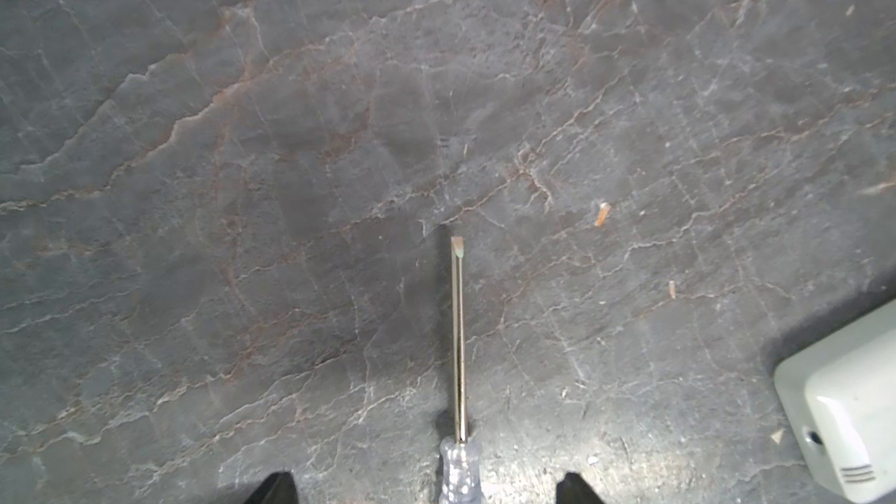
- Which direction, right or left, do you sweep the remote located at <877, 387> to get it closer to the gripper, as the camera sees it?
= left
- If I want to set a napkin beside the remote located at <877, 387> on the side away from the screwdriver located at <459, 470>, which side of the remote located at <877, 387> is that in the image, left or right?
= right
